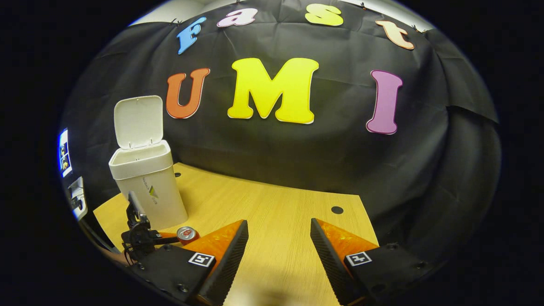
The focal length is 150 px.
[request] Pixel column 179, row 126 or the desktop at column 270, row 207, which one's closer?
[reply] desktop at column 270, row 207
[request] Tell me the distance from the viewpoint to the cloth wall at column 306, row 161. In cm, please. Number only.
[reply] 62.8
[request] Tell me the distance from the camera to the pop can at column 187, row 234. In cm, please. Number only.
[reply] 26.4
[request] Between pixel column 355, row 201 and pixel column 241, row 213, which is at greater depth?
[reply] pixel column 355, row 201
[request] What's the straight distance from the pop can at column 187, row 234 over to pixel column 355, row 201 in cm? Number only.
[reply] 72.3
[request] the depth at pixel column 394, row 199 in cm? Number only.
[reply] 56.9
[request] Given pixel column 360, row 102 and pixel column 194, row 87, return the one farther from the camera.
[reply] pixel column 194, row 87
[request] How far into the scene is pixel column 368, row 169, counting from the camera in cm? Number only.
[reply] 57.1
